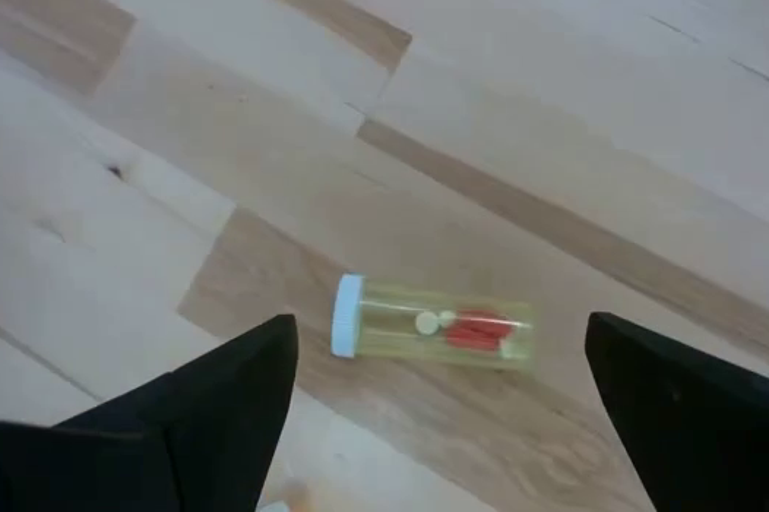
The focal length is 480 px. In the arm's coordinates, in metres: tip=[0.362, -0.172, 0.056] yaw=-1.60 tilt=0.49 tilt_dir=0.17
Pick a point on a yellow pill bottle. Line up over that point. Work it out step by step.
Yellow pill bottle: at (432, 325)
Going straight down, the gripper lands at: (451, 329)
Error right in the image ≈ -0.006 m
Error up in the image ≈ 0.002 m
Image right, in the arm's axes = (cos(yaw), sin(yaw)) = (cos(-1.60), sin(-1.60)) = (-0.029, -1.000)
Image up, in the arm's axes = (-sin(yaw), cos(yaw)) = (1.000, -0.029)
Move = error right × image right + error up × image up = -0.006 × (-0.029, -1.000) + 0.002 × (1.000, -0.029) = (0.002, 0.006) m
Goal = tip + move = (0.362, -0.172) + (0.002, 0.006) = (0.364, -0.166) m
Length of the move = √(0.002² + 0.006²) = 0.006 m
Already lined up (within 0.02 m)? 0.006 < 0.02, so yes
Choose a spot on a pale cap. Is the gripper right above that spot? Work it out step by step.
Pale cap: at (348, 315)
Going straight down, the gripper lands at: (451, 329)
Error right in the image ≈ -0.032 m
Error up in the image ≈ 0.005 m
Image right, in the arm's axes = (cos(yaw), sin(yaw)) = (cos(-1.60), sin(-1.60)) = (-0.029, -1.000)
Image up, in the arm's axes = (-sin(yaw), cos(yaw)) = (1.000, -0.029)
Move = error right × image right + error up × image up = -0.032 × (-0.029, -1.000) + 0.005 × (1.000, -0.029) = (0.006, 0.032) m
Goal = tip + move = (0.362, -0.172) + (0.006, 0.032) = (0.368, -0.140) m
Length of the move = √(0.006² + 0.032²) = 0.033 m
Lined up (within 0.02 m)? 0.033 ≥ 0.02, so no
